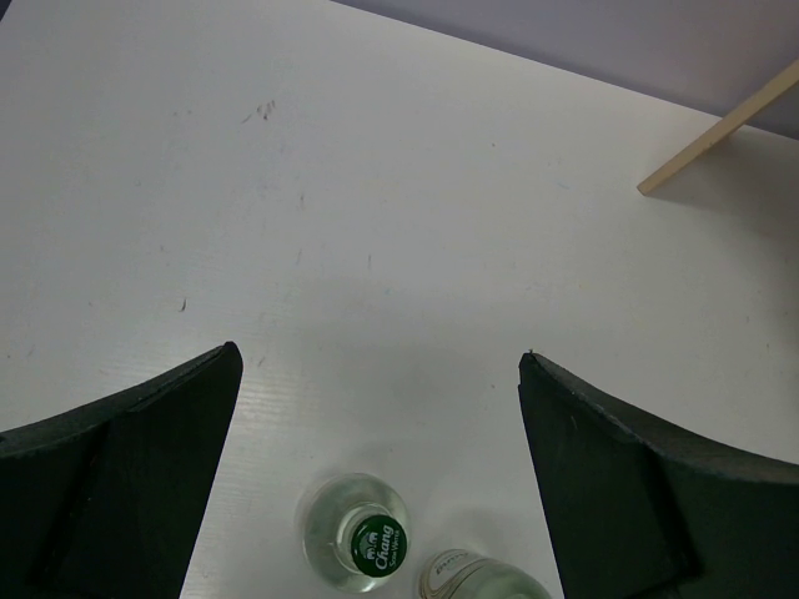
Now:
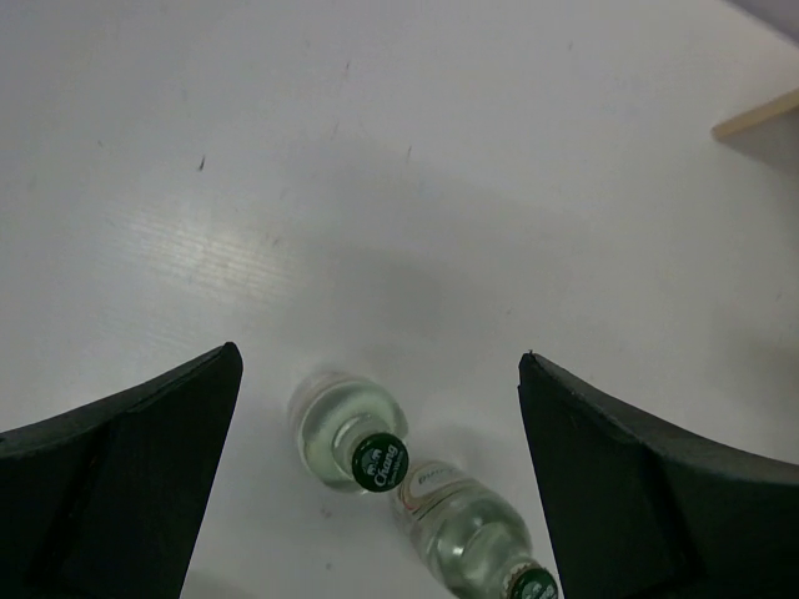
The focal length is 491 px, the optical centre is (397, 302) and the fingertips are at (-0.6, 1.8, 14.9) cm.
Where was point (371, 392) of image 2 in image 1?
[367, 482]
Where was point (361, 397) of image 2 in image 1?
[357, 487]
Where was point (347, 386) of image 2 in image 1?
[343, 480]
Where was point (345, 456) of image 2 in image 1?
[345, 548]
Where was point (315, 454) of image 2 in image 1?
[319, 556]
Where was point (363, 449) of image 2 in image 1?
[360, 534]
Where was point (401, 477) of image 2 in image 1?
[402, 556]
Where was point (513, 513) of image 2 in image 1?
[532, 582]
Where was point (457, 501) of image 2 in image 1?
[474, 581]
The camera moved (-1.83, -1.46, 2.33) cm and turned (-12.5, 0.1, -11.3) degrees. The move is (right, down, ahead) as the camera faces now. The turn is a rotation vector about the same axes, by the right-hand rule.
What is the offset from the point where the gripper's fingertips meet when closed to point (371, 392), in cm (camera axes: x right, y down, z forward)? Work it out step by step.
Same point in image 1: (367, 482)
Lens distortion: small
Corrected for the turn = (367, 482) rotated by (12.5, -0.1, 11.3) degrees = (345, 360)
Disparity in y = 360 − 392 = -32 px
Pixels from centre = 360 − 302 = 58 px
Depth = (focal length × move down − pixels from centre × move ahead) ÷ disparity = (491 × (-1.46) − 58 × 2.33) ÷ (-32) = (-716.86 − 135.14) ÷ (-32) = -852 ÷ (-32) = 26.6 cm
Right of the camera = (x − centre x) × depth ÷ focal length = (371 − 397) × 26.6 ÷ 491 = -1.4 cm
Down from the camera = (y − centre y) × depth ÷ focal length = (392 − 302) × 26.6 ÷ 491 = 4.9 cm
From the fingertips = (right, down, depth) − fingertips = (-1.4, 4.9, 26.6) − (-0.6, 1.8, 14.9) = (-0.8, 3.1, 11.7) cm
Is that point where the fingertips would close? no
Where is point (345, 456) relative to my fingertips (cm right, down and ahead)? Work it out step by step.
Same point in image 1: (345, 548)
Lens distortion: small
Corrected for the turn = (345, 548) rotated by (12.5, -0.1, 11.3) degrees = (315, 413)
Disparity in y = 413 − 456 = -43 px
Pixels from centre = 413 − 302 = 111 px
Depth = (focal length × move down − pixels from centre × move ahead) ÷ disparity = (491 × (-1.46) − 111 × 2.33) ÷ (-43) = (-716.86 − 258.63) ÷ (-43) = -975.49 ÷ (-43) = 22.7 cm
Right of the camera = (x − centre x) × depth ÷ focal length = (345 − 397) × 22.7 ÷ 491 = -2.4 cm
Down from the camera = (y − centre y) × depth ÷ focal length = (456 − 302) × 22.7 ÷ 491 = 7.1 cm
From the fingertips = (right, down, depth) − fingertips = (-2.4, 7.1, 22.7) − (-0.6, 1.8, 14.9) = (-1.8, 5.3, 7.8) cm
Is that point where the fingertips would close? no
